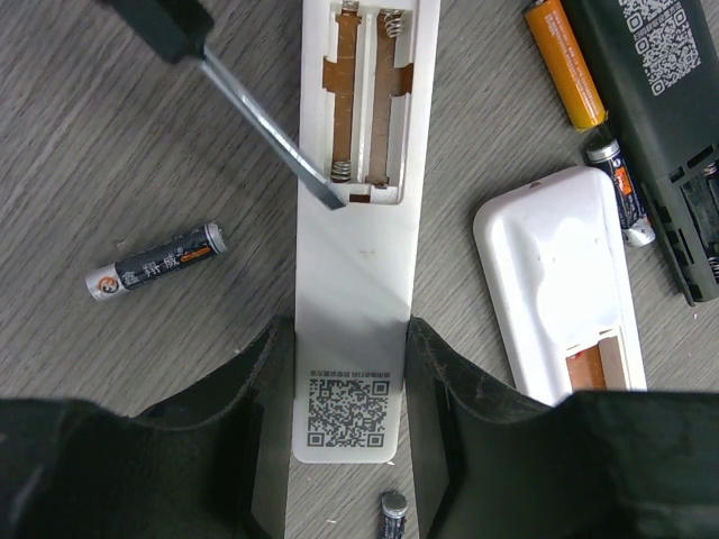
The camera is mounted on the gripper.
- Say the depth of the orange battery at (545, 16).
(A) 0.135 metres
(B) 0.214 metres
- A
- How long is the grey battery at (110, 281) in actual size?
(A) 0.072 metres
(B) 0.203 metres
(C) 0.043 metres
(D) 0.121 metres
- C
